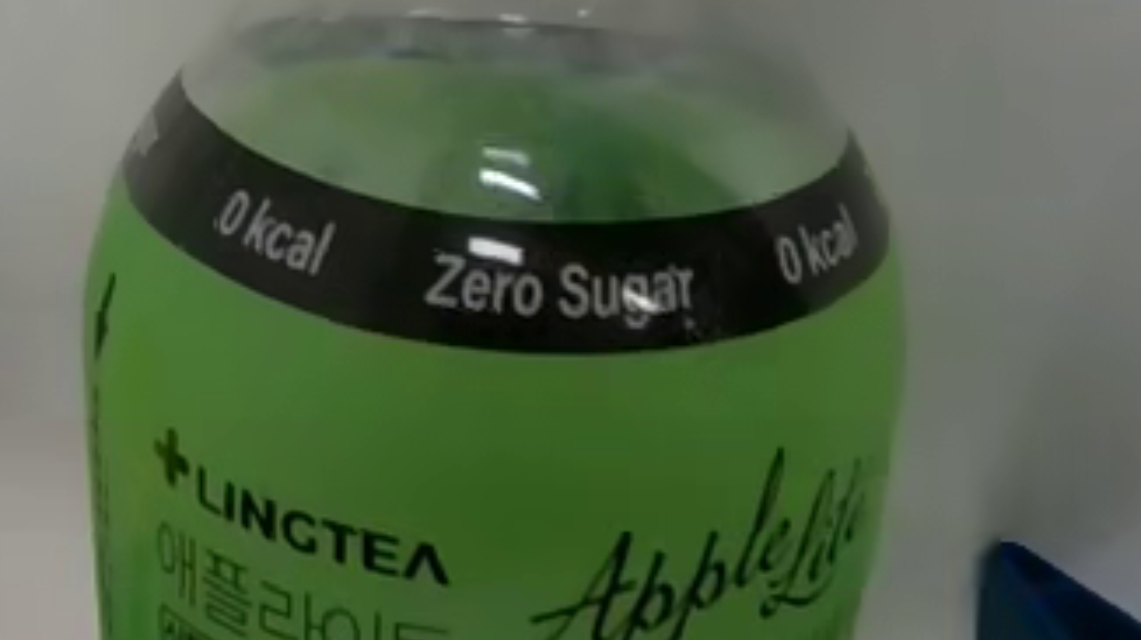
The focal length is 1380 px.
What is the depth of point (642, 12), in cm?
9.3
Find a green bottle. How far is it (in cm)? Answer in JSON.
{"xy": [488, 424], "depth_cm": 8.1}
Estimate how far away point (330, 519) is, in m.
0.083
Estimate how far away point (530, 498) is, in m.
0.082
